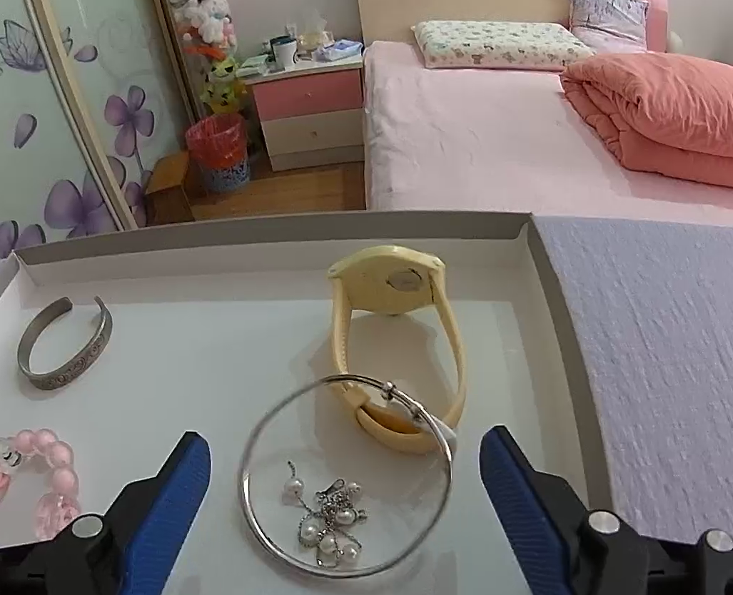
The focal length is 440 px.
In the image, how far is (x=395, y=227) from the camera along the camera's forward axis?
0.209 metres

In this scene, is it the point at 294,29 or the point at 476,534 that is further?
the point at 294,29

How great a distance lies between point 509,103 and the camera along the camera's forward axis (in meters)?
1.138

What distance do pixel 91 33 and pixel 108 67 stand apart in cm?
15.7

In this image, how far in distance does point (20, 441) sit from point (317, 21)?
198.7 centimetres

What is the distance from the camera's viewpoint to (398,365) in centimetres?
18.2

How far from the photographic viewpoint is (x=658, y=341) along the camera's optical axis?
0.178m

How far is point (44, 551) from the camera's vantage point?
0.058 m

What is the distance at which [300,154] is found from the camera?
5.951 ft

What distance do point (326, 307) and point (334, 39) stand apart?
1.929 m

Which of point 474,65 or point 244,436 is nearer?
point 244,436

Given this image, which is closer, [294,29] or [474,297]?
[474,297]

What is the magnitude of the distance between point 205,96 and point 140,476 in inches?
77.75

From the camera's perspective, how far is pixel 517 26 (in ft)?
4.874

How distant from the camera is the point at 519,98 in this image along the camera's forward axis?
116.6 centimetres

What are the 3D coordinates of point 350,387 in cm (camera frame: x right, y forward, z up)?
(-0.6, 15.0, -3.1)

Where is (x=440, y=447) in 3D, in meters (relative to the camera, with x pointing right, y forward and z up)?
(0.025, 0.137, -0.049)

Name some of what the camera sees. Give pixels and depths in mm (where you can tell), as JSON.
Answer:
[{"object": "white tray", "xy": [276, 232], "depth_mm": 217}, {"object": "silver bangle", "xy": [346, 475]}, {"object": "yellow watch", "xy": [396, 350], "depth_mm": 187}, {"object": "pearl chain", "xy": [330, 518]}]
